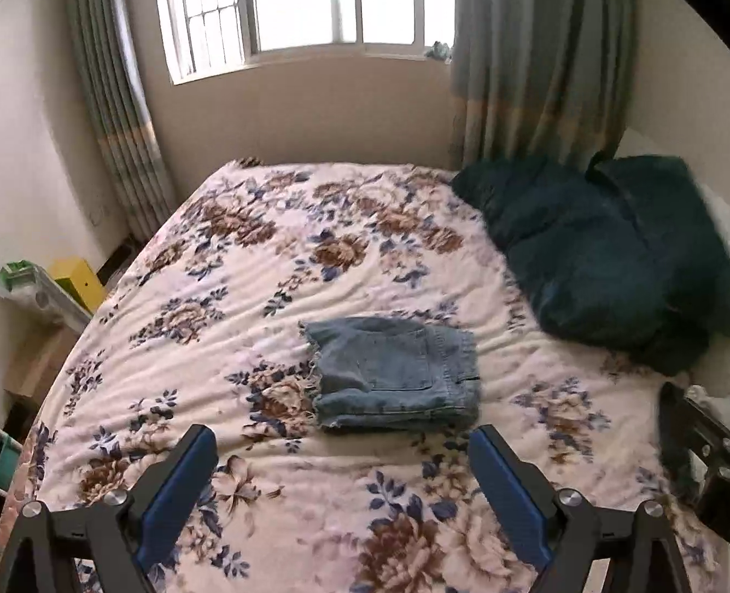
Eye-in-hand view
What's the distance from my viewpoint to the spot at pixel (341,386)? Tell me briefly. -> Around 584 millimetres.
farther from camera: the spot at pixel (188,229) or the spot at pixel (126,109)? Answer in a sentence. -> The more distant is the spot at pixel (126,109).
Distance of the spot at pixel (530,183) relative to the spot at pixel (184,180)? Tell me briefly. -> About 1833 millimetres, straight-line.
